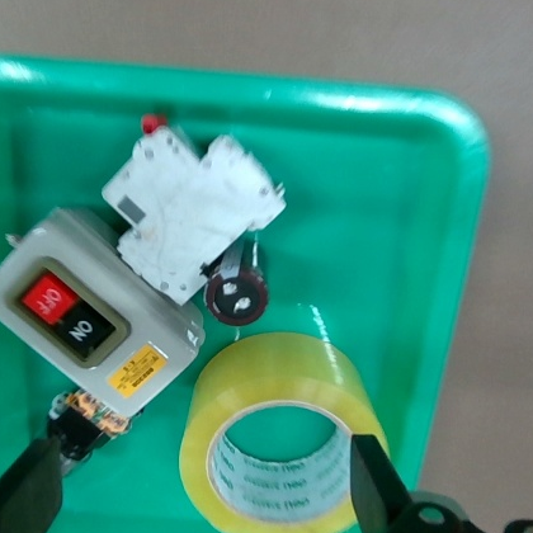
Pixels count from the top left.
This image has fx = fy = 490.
Before approaching the dark round capacitor, the arm must first move 0.009 meters to the right and 0.040 meters up.
Before approaching the tape, the arm must first move 0.028 meters to the right and 0.091 meters down.
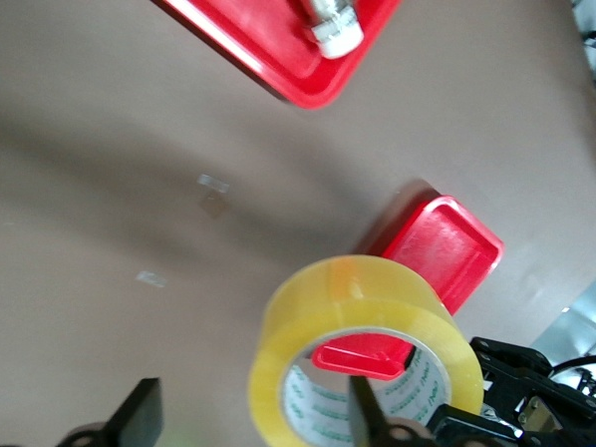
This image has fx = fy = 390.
Before approaching the tape, the arm must first move 0.048 meters to the right and 0.027 meters up.
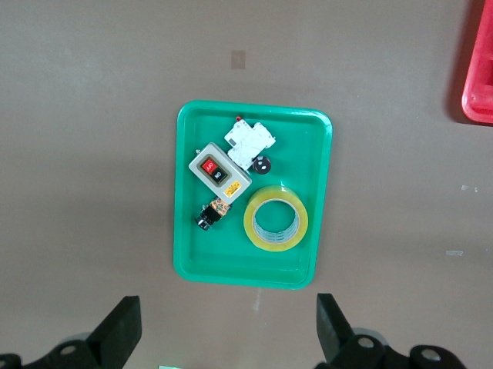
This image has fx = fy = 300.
Before approaching the dark round capacitor seen at (263, 165), the arm must first move 0.033 meters to the right and 0.070 meters up.
